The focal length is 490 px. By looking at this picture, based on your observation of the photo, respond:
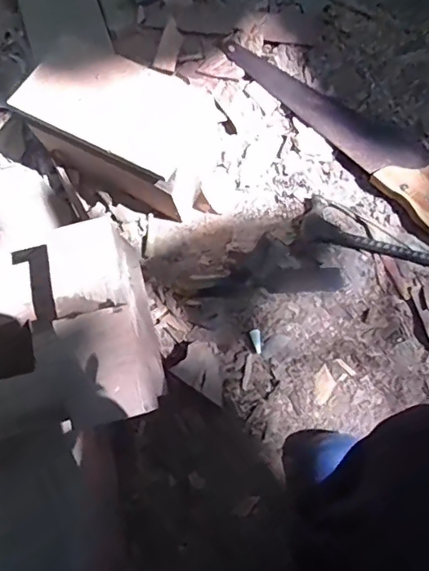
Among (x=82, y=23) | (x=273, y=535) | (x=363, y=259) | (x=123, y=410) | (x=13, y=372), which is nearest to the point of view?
(x=123, y=410)

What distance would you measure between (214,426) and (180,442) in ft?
0.160

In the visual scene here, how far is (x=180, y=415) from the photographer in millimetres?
668

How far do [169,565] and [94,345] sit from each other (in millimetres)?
345

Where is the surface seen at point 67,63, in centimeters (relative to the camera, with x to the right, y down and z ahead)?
(-19.8, -30.0, 63.4)

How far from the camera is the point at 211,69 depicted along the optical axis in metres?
0.786

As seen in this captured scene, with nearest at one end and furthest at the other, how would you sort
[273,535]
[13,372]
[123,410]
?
[123,410]
[13,372]
[273,535]

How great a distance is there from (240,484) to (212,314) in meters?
0.221

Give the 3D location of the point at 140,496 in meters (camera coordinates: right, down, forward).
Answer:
(-0.092, 0.262, 0.645)

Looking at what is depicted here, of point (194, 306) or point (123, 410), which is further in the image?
point (194, 306)

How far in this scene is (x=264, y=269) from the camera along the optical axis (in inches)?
28.42

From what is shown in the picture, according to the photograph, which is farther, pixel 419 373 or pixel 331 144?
pixel 331 144

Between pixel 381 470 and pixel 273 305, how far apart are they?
0.373 meters

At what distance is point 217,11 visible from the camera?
81.9 cm

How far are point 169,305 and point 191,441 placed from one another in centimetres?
18.3

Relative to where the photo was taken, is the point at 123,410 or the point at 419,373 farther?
the point at 419,373

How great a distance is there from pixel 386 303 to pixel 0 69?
0.731 meters

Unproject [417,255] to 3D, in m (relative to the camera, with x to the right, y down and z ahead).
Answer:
(0.283, -0.044, 0.676)

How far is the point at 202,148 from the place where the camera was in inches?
29.73

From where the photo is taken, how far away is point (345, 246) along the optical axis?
703 millimetres

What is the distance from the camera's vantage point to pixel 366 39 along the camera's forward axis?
2.519 ft

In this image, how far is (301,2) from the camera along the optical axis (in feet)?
2.632

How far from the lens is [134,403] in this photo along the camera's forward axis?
42.4cm
